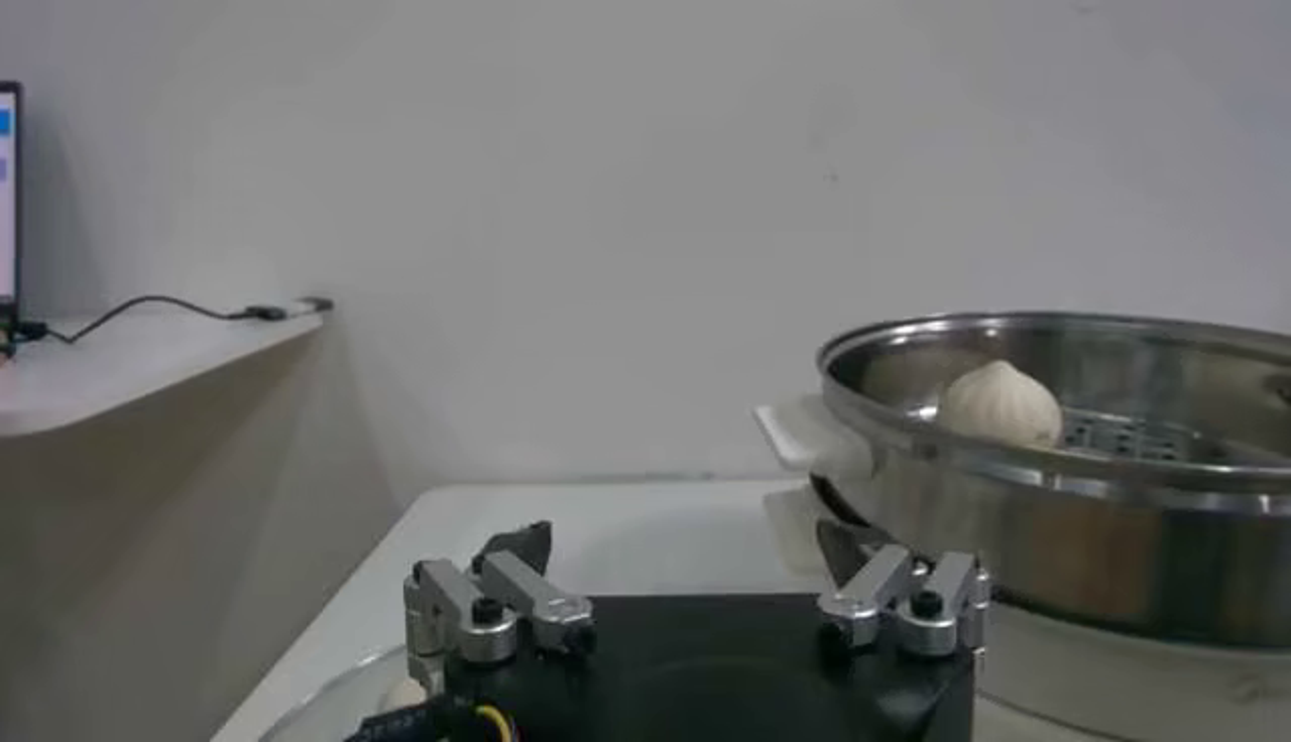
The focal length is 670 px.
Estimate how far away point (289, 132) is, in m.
0.675
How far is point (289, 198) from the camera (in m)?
0.693
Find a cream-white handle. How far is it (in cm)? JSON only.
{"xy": [817, 446], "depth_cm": 33.0}
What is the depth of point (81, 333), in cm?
61.8
